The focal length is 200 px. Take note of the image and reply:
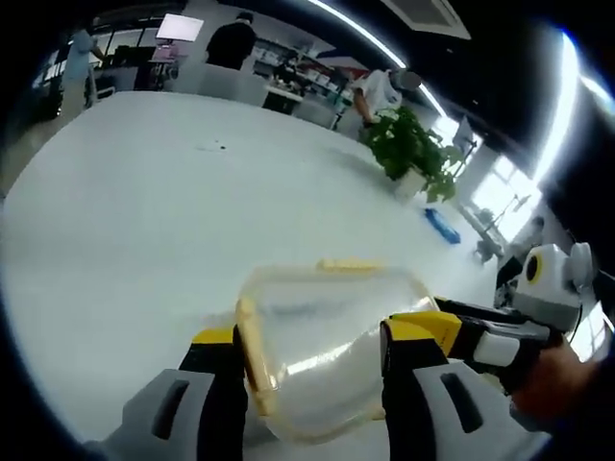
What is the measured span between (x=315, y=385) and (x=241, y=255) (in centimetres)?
14.8

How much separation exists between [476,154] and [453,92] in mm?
1546

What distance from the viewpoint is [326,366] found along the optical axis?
0.143 m

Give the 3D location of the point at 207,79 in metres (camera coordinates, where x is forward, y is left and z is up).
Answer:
(0.642, 0.486, 0.686)

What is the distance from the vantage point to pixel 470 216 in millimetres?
2853

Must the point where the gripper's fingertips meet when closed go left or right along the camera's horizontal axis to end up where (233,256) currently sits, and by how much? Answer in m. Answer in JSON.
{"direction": "left", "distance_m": 0.081}

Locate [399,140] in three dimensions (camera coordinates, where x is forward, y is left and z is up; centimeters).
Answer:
(56.3, -27.2, 28.3)

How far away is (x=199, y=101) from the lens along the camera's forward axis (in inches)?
23.15

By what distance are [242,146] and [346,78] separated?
4.021 m

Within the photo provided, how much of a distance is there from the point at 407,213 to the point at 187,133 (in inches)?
24.79

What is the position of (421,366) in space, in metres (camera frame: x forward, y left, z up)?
(0.059, -0.043, -0.055)

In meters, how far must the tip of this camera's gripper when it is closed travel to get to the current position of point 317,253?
0.142

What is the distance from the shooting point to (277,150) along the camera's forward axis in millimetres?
476

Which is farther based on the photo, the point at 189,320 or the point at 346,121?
the point at 346,121

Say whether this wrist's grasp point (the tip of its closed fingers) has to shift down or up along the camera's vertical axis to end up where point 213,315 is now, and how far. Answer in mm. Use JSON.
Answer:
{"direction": "down", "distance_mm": 22}

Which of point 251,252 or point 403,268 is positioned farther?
point 403,268

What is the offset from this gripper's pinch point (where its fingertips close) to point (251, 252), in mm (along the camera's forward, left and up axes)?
(93, 66, 26)

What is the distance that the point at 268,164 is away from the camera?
0.392 meters

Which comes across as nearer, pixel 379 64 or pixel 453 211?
pixel 453 211

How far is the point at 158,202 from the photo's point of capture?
0.196 metres

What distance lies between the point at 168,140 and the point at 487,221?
4.236 metres

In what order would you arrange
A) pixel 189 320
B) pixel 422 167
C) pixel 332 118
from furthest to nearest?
1. pixel 332 118
2. pixel 422 167
3. pixel 189 320

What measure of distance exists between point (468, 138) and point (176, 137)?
239.7 centimetres

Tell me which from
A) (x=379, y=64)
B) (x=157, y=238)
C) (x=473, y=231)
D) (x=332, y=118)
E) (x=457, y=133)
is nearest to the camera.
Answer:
(x=157, y=238)

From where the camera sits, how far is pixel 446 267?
1.432ft

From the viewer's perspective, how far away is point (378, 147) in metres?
0.669

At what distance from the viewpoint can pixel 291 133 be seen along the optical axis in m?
0.670
